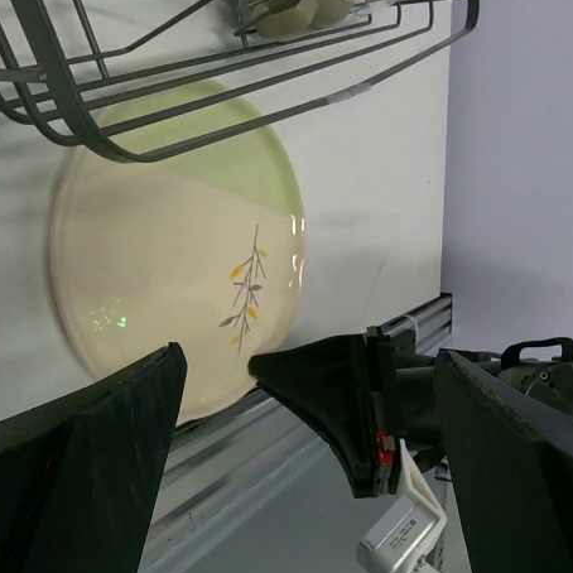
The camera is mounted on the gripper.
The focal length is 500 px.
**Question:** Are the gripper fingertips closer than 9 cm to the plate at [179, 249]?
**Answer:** No

